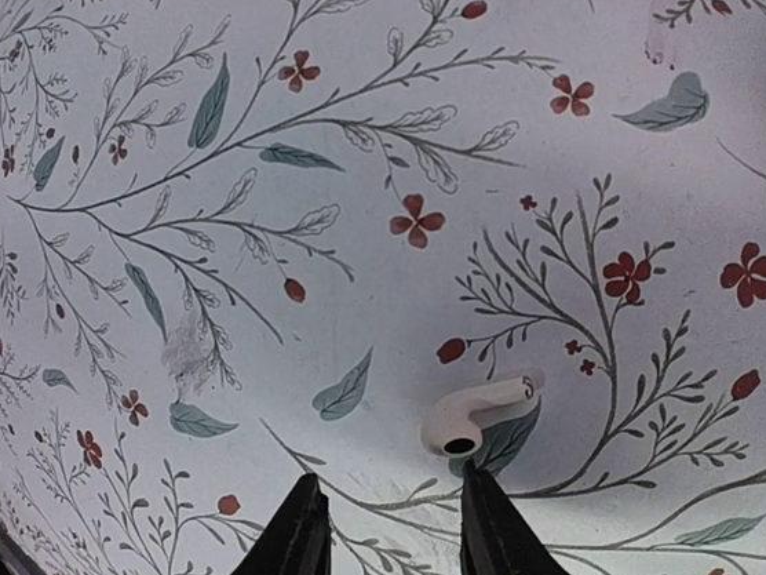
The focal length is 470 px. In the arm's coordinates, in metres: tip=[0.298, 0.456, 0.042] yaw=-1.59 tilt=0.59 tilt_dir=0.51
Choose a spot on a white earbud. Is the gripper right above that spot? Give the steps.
White earbud: pixel (451, 436)
Spot straight below the gripper: (426, 449)
Error right in the image ≈ 0.008 m
Error up in the image ≈ 0.007 m
Image right, in the arm's axes = (cos(yaw), sin(yaw)) = (cos(-1.59), sin(-1.59)) = (-0.019, -1.000)
Image up, in the arm's axes = (-sin(yaw), cos(yaw)) = (1.000, -0.019)
Move = error right · image right + error up · image up = 0.008 · (-0.019, -1.000) + 0.007 · (1.000, -0.019) = (0.007, -0.008) m
Target = tip + move = (0.298, 0.456) + (0.007, -0.008) = (0.305, 0.448) m
Distance to move = √(0.007² + (-0.008)²) = 0.011 m
Lined up (within 0.02 m)? 0.011 < 0.02, so yes
